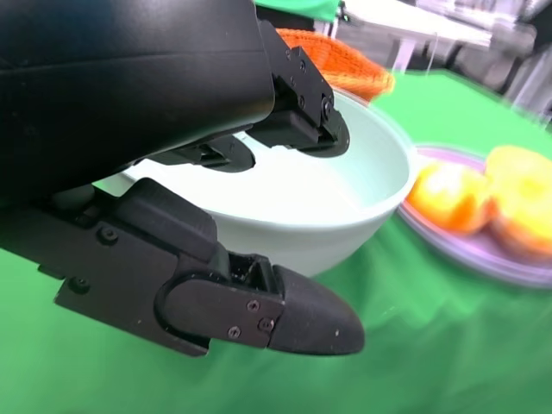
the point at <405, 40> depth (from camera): 44.4 inches.
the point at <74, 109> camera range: 2.5 inches.
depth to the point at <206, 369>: 7.4 inches.
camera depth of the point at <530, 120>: 25.8 inches.
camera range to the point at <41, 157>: 2.5 inches.
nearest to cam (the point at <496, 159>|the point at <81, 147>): The point at <81, 147>.
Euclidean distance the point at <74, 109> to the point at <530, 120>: 31.9 inches.
